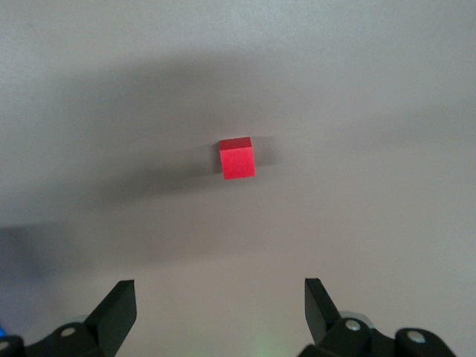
What does the small red cube at pixel (236,156) measure across?
=> Roughly 3.5cm.
